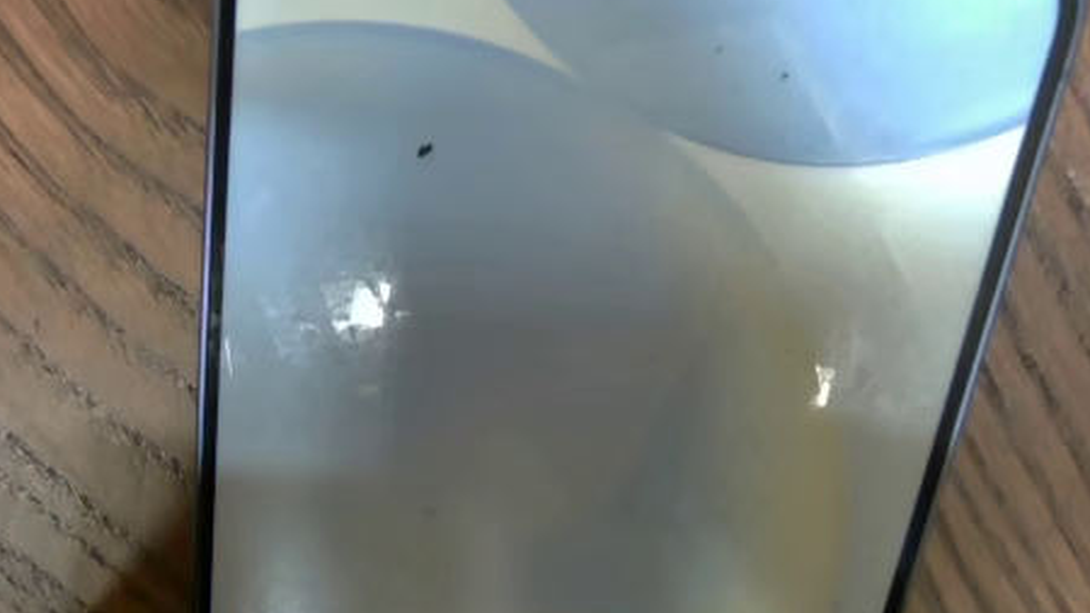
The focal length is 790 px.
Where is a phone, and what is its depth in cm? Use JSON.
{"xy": [616, 212], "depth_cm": 7.9}
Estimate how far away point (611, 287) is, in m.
0.081
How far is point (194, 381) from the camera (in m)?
0.088
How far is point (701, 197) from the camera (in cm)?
7.9
